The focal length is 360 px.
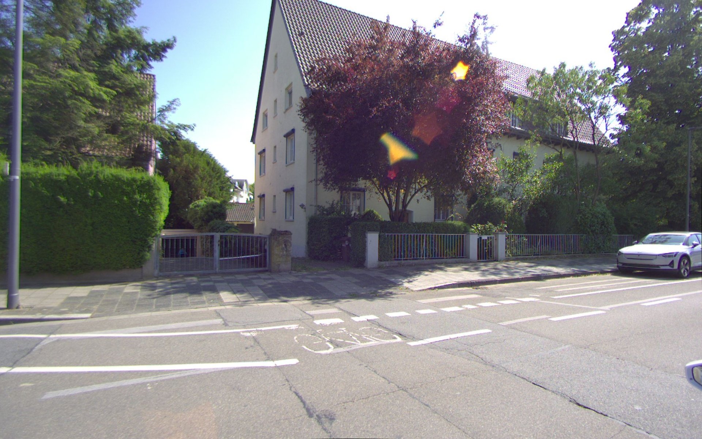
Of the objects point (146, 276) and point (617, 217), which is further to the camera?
point (617, 217)

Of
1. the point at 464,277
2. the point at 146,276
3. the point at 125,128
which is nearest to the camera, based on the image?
the point at 146,276

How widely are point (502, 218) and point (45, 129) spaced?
19543 millimetres

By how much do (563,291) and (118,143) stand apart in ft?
50.4

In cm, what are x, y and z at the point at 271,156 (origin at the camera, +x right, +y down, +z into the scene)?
(-508, -392, 2233)

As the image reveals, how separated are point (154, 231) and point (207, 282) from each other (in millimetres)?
2053

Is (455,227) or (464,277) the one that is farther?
(455,227)

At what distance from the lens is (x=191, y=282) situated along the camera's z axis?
26.8ft

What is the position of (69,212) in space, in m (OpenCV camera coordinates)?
(-6.26, -0.21, 7.92)

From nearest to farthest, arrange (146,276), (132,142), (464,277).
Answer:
(146,276) → (464,277) → (132,142)

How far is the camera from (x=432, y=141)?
35.7 ft

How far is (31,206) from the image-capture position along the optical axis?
302 inches

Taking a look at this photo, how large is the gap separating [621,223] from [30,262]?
82.9ft

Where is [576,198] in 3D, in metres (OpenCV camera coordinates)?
(11.75, -1.21, 19.01)

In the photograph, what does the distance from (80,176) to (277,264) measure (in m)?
5.08

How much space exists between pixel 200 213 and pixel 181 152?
8138 mm

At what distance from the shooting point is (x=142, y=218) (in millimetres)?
8627

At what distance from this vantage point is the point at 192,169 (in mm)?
29440

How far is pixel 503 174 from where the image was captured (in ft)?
77.0

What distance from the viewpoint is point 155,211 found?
881 centimetres

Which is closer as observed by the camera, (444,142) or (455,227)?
(444,142)

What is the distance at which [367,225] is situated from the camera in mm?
12088

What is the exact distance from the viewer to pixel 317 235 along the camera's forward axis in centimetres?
1490
